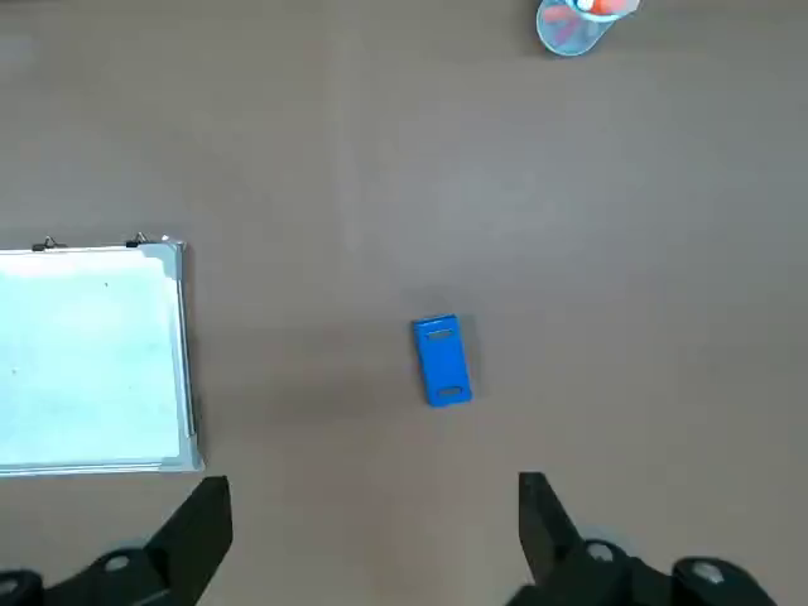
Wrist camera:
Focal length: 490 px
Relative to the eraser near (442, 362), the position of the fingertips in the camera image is lower.
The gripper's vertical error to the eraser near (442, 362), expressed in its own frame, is 0.067 m down.
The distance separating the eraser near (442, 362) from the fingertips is 0.447 m.
